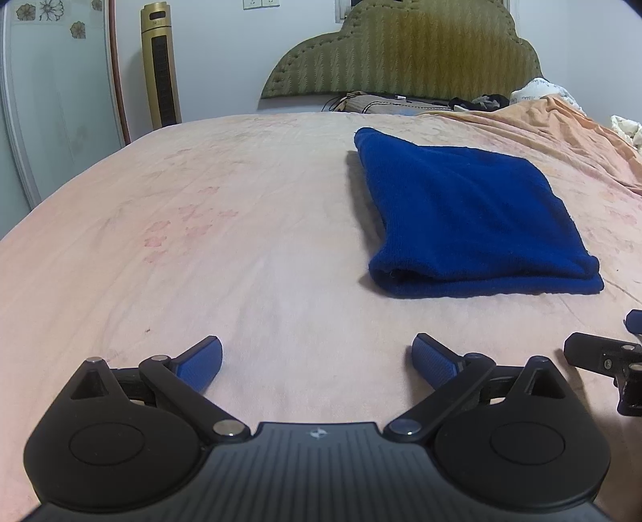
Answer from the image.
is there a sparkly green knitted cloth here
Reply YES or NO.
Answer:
NO.
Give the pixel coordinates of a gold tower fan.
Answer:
160,64
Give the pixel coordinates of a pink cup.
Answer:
No pink cup visible.
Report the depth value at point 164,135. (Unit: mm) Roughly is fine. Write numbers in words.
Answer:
Five hundred ninety-four millimetres.
